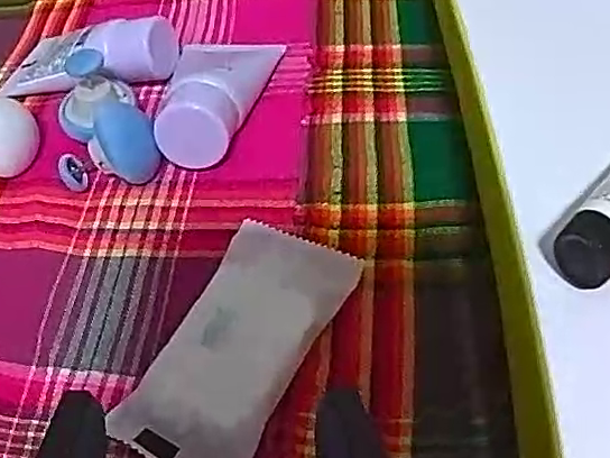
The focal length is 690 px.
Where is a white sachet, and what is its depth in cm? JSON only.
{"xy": [196, 413], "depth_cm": 15.4}
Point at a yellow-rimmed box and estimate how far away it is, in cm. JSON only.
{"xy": [595, 8], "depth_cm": 22.9}
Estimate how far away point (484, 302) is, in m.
0.163
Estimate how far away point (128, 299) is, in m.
0.185
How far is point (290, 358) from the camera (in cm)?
15.9
